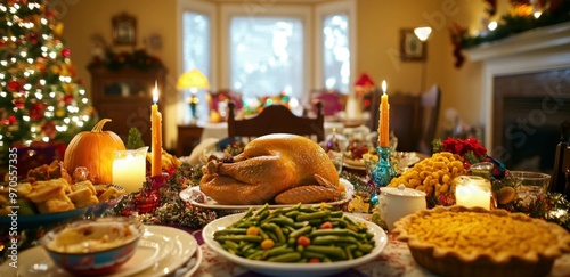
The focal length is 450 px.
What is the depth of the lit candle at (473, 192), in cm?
95.5
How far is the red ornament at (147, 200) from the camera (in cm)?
110.3
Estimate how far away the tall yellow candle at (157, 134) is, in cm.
115.5
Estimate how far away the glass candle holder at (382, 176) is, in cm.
121.0
